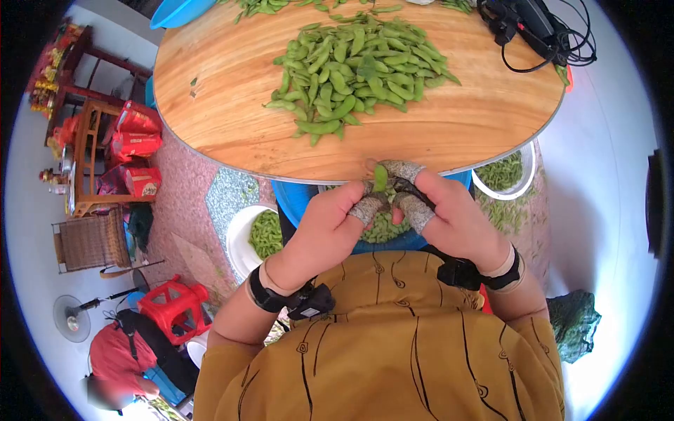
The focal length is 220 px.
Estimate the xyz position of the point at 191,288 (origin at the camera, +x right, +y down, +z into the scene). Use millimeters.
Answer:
(-1017, 598, 1207)

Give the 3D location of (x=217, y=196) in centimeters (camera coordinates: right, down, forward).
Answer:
(-70.2, -5.0, 116.4)

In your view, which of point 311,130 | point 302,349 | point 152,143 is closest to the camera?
point 302,349

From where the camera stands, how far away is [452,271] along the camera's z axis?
0.23 m

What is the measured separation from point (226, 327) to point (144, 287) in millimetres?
2239

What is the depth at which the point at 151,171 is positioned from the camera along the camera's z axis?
47.50 inches

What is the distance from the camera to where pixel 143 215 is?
1.29 metres

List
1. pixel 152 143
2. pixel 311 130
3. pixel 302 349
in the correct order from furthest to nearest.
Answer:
pixel 152 143 > pixel 311 130 > pixel 302 349

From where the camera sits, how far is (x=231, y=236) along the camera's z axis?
2.458ft

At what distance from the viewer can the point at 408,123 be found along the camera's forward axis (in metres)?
0.25

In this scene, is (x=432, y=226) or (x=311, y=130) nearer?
(x=432, y=226)

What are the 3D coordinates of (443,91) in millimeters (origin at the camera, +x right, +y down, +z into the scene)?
(151, -156, 240)

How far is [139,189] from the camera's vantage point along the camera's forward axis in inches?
43.10

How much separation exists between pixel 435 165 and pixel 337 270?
0.775 ft

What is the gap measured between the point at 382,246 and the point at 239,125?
0.34 metres

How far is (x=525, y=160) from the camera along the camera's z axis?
691 mm

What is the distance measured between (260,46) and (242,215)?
0.62 metres

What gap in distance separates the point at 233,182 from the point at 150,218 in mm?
956

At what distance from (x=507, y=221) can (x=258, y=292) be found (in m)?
1.23

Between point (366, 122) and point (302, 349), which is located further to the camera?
point (366, 122)

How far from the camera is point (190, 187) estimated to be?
1.21 metres

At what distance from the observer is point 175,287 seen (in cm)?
123.0
